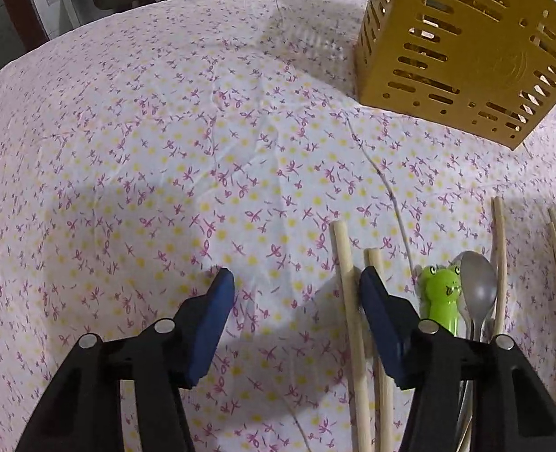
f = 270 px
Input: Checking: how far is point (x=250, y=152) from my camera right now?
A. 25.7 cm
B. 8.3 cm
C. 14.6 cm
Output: C
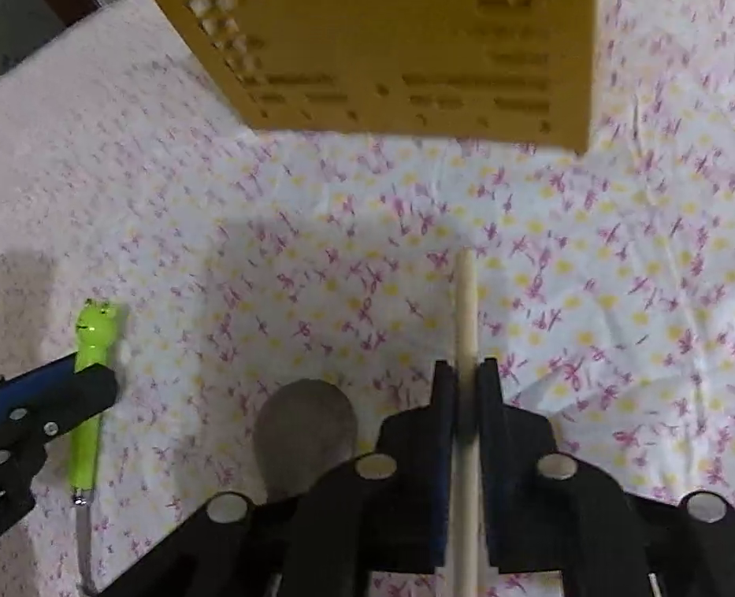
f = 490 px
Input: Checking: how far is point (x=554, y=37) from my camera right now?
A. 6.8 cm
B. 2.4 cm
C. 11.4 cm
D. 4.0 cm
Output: C
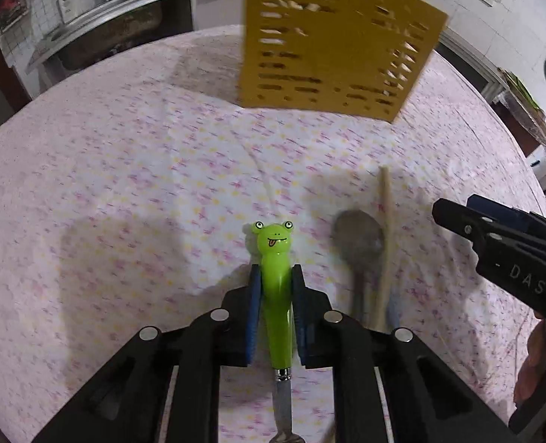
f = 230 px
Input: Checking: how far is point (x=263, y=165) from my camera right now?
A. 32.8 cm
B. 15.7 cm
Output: B
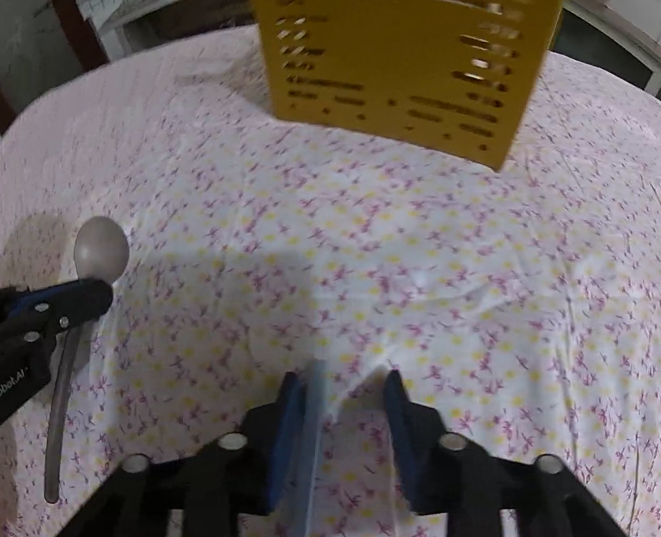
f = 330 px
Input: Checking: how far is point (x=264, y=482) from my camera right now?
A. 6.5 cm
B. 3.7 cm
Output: A
